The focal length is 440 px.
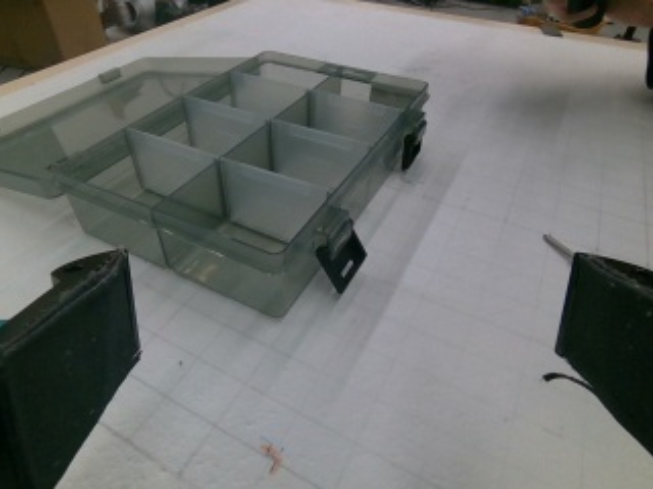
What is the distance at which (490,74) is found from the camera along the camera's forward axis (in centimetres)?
44.1

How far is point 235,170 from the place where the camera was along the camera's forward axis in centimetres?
21.3

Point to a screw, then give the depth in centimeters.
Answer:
(556,243), 23.8 centimeters

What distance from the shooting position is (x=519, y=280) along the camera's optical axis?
0.219m

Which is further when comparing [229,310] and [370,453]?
[229,310]

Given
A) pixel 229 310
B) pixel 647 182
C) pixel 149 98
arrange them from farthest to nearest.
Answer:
pixel 149 98 → pixel 647 182 → pixel 229 310

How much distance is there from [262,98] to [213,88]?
33 millimetres

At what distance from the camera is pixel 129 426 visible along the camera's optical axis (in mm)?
151

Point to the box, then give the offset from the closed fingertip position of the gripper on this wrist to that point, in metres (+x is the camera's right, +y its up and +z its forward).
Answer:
(245, 172), offset (-0.043, 0.041, 0.098)

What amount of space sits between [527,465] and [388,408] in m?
0.048

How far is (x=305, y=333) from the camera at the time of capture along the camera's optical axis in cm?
18.7

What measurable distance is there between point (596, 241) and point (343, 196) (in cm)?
14.4

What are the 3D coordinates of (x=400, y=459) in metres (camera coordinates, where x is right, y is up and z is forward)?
(0.025, -0.072, 0.149)

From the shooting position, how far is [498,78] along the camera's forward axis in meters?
0.432

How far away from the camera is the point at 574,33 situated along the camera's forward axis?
56.7 centimetres

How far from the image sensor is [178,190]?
0.194m

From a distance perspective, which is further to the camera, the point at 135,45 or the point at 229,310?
the point at 135,45

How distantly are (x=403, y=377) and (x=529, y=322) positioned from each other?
0.067 m

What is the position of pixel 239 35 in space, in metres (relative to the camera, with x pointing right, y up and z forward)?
(-0.103, 0.247, 0.515)
